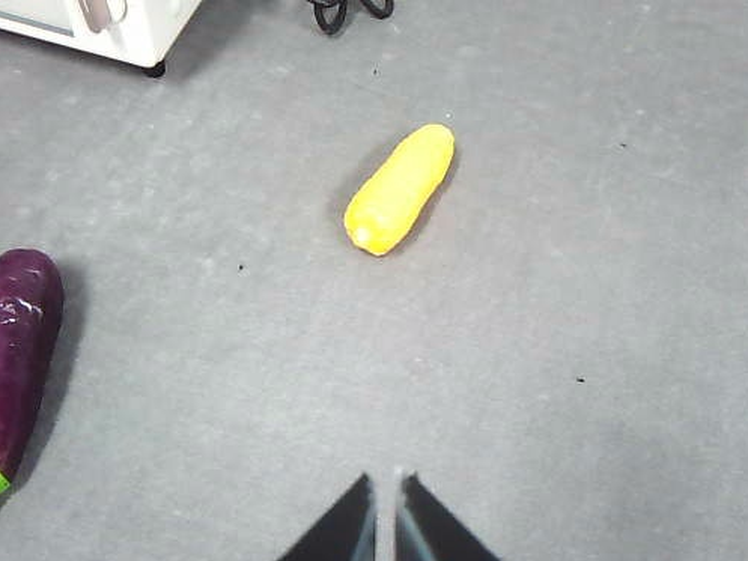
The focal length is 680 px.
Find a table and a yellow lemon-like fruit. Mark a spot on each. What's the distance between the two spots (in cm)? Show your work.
Table: pixel (652, 300), depth ≈ 50.9 cm
Yellow lemon-like fruit: pixel (402, 190), depth ≈ 47.8 cm
Offset in the image plane ≈ 20.2 cm
Depth offset = 50.9 - 47.8 = 3.1 cm
Total distance = √(offset in the image plane² + depth offset²) = √(20.2² + 3.1²) = 20.4 cm
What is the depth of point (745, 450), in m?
0.46
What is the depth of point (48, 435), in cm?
39.7
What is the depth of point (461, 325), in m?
0.47
